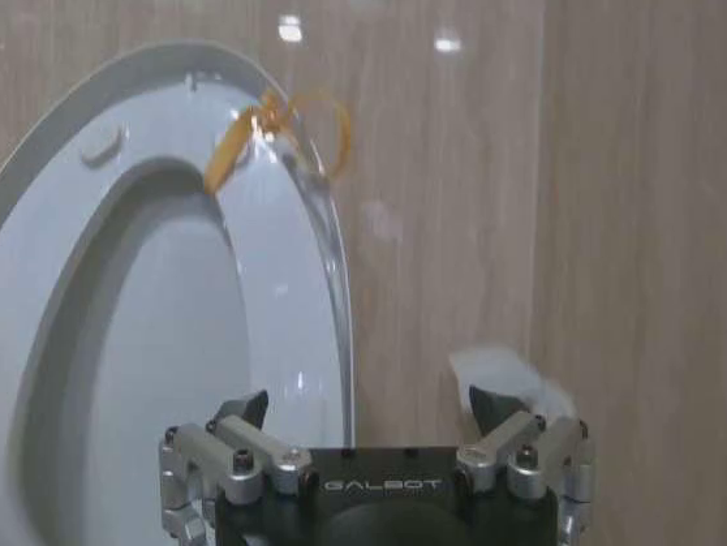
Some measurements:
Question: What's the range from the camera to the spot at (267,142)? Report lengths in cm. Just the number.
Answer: 41.3

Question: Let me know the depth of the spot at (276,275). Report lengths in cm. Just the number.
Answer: 38.0

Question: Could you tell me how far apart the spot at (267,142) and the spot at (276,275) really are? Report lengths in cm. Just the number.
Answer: 10.5

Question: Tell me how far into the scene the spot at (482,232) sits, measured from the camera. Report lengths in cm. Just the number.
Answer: 69.3

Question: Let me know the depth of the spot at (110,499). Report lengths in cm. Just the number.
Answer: 39.6

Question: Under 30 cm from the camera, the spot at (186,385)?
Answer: Nope.

